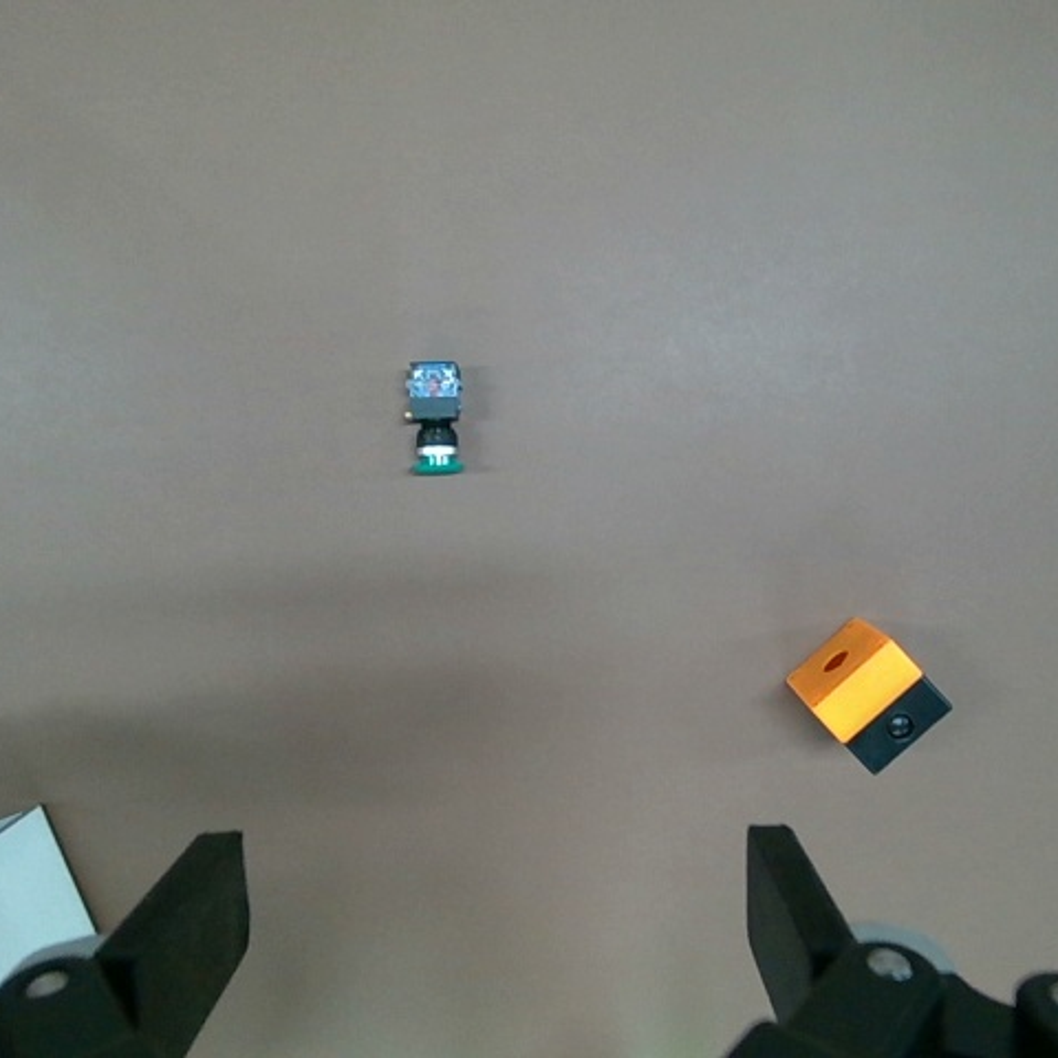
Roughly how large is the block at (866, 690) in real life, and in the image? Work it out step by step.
True span ≈ 9.0 cm
Edge pixels: (825, 645), (914, 743)
Apparent span = sqrt((914 - 825)^2 + (743 - 645)^2) = 132 px
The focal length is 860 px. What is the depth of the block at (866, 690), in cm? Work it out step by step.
Depth = focal length * true span / apparent span = 860 * 9.0 / 132 = 58.6 cm
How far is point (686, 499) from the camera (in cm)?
63.3
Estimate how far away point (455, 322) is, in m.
0.621
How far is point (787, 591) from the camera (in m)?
0.640
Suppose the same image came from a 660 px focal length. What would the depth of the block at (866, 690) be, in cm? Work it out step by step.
Depth = focal length * true span / apparent span = 660 * 9.0 / 132 = 45.0 cm
